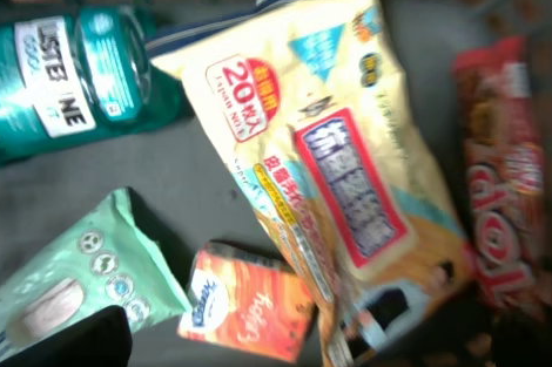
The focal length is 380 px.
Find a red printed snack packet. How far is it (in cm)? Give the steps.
Position in the image: (500, 143)
Edges: (491, 47), (520, 307)
Apparent span = sqrt((520 - 491)**2 + (307 - 47)**2) = 262 px
Real span ~ 15.4 cm
Distance = focal length * real span / apparent span = 380 * 15.4 / 262 = 22.3 cm
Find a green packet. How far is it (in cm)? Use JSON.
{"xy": [99, 270], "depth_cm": 20.5}
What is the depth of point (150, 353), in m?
0.235
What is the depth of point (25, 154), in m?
0.202
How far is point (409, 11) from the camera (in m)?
0.238
